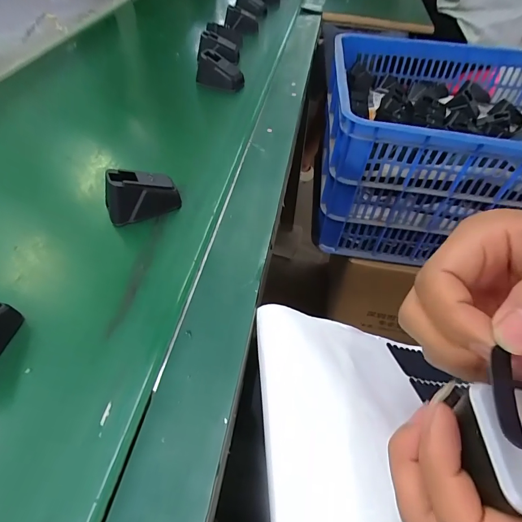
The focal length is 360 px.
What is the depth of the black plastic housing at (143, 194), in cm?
34.4
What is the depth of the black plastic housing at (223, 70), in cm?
54.2
